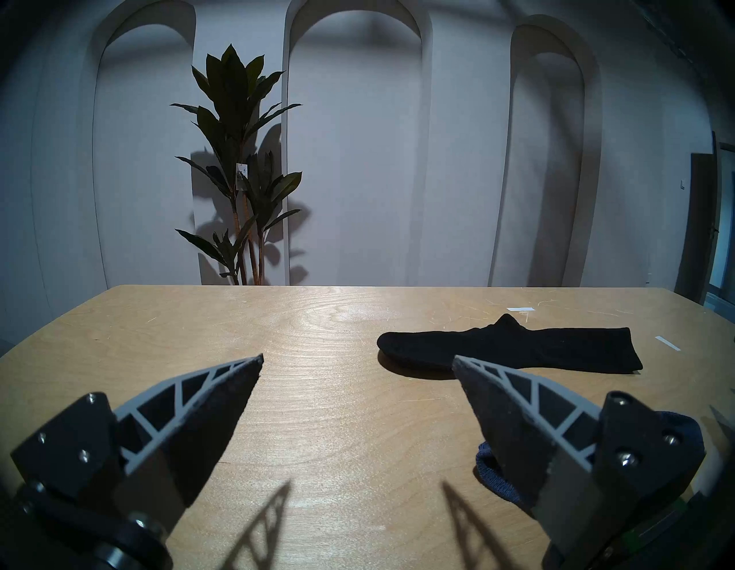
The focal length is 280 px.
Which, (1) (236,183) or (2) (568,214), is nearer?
(1) (236,183)

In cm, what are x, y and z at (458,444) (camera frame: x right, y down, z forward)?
(6.4, 10.8, 17.7)

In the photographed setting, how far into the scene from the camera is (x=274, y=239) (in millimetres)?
1570

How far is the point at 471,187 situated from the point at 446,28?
0.917m

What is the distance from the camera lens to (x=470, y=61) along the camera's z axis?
1389 mm

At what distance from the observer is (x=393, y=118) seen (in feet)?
5.294

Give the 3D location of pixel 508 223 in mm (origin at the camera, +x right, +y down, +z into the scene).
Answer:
(1039, -424, 1908)

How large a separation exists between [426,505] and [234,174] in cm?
142.8

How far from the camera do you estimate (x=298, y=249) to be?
1793 millimetres

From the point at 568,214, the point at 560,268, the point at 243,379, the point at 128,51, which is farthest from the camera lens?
the point at 560,268

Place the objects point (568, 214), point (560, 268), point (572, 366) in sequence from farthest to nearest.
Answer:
1. point (560, 268)
2. point (568, 214)
3. point (572, 366)

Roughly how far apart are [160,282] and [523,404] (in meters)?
2.131

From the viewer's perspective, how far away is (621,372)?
0.801 ft

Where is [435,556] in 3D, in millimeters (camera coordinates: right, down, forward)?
(35, 130, 109)

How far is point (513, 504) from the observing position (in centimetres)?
13.2

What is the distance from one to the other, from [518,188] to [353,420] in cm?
211.9

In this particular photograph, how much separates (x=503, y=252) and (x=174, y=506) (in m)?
2.208

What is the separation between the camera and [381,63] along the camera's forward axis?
1.508 m

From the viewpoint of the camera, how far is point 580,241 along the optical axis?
188.1 cm

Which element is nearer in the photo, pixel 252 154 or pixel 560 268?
pixel 252 154

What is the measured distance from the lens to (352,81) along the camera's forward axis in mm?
1525

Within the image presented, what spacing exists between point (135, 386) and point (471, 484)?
26.4cm

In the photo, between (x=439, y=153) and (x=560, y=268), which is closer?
(x=439, y=153)
